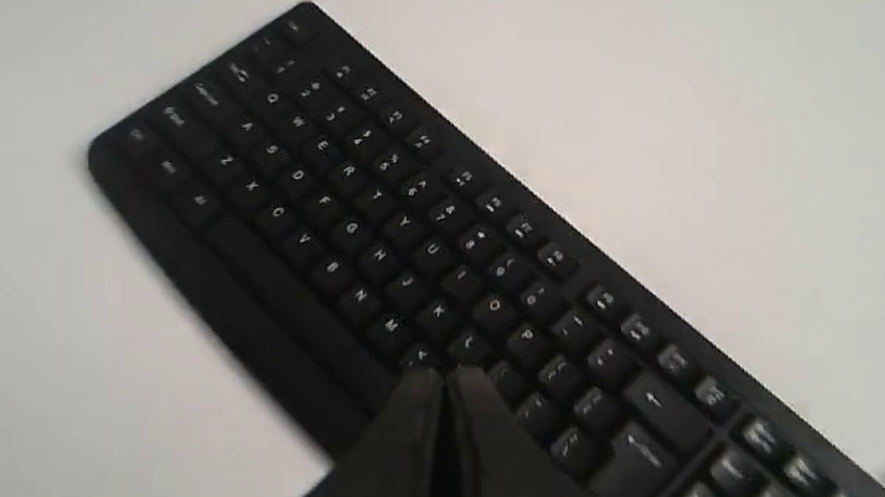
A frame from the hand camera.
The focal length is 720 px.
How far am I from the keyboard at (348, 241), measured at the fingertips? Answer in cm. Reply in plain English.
It measures 20.4 cm.
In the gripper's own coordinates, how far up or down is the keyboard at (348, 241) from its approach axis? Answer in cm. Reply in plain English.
The gripper should go 3.1 cm down.
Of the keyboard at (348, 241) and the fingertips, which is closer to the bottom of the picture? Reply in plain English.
The fingertips are closer to the bottom edge than the keyboard at (348, 241).
